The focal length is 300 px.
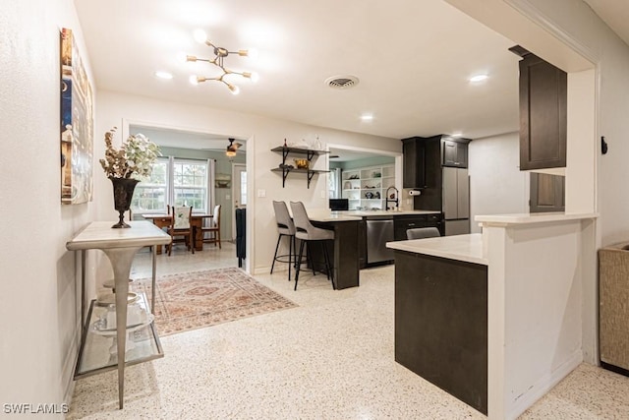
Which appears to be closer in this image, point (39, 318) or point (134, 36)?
point (39, 318)

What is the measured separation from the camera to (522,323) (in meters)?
1.45

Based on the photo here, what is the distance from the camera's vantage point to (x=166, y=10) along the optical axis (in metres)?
1.86

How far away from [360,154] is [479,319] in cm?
630

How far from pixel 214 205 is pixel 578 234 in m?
6.75

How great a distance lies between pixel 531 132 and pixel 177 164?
22.1 feet

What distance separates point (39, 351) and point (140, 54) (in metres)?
2.33

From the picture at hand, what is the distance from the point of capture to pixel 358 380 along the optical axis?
1.73m

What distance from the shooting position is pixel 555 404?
59.7 inches

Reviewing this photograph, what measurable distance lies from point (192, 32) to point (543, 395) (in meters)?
3.15

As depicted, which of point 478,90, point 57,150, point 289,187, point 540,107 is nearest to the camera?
point 57,150

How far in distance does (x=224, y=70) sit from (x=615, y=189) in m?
3.10

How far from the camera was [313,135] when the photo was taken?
4.71m

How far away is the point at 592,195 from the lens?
187 cm

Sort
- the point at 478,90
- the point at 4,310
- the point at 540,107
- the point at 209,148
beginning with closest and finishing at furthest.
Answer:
the point at 4,310
the point at 540,107
the point at 478,90
the point at 209,148

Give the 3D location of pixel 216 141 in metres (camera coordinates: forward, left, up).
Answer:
(6.12, 2.03, 1.43)

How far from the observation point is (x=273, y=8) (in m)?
1.84

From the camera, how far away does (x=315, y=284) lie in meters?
3.68

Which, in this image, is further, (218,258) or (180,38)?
(218,258)

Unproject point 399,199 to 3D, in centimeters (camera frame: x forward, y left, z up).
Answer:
(581, -167, 21)

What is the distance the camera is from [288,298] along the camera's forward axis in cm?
316

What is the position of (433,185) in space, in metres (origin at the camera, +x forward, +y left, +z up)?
(5.49, -2.22, 0.46)

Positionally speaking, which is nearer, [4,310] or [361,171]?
[4,310]
